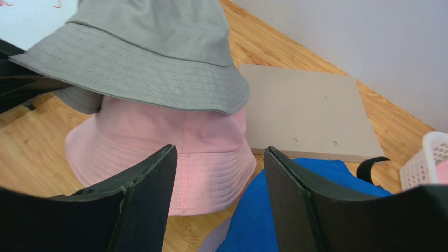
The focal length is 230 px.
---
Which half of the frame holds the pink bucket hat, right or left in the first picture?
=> left
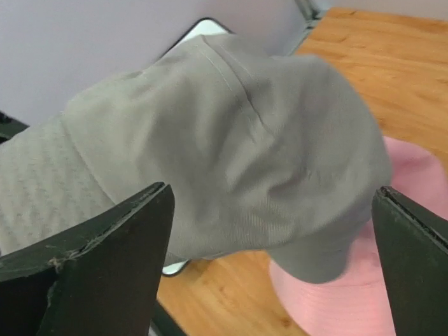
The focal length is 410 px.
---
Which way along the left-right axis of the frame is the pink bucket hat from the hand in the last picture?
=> right
